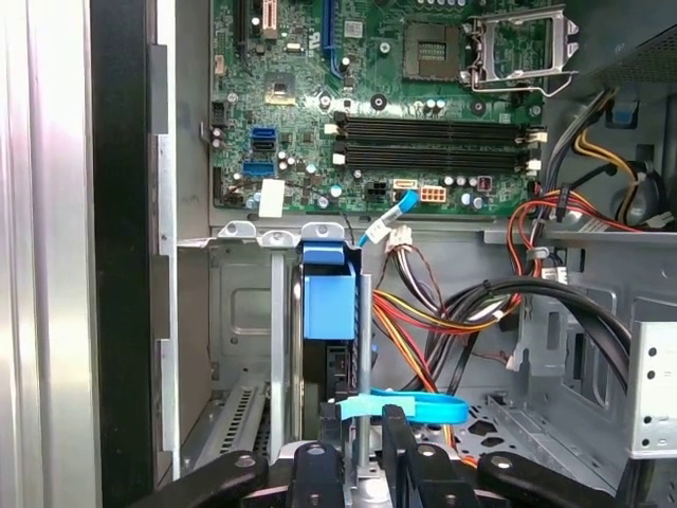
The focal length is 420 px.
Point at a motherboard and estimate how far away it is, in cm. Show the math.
Position in the image: (344, 100)
Endpoints: (211, 102), (540, 108)
Apparent size = sqrt((540 - 211)^2 + (108 - 102)^2) = 329 px
Real size ≈ 24.2 cm
Distance = focal length * real size / apparent size = 420 * 24.2 / 329 = 30.9 cm
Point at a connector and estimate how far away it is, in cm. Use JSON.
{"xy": [431, 193], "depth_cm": 30.5}
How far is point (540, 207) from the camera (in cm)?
30.9
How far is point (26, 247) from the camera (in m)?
0.315
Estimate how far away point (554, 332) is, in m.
0.285
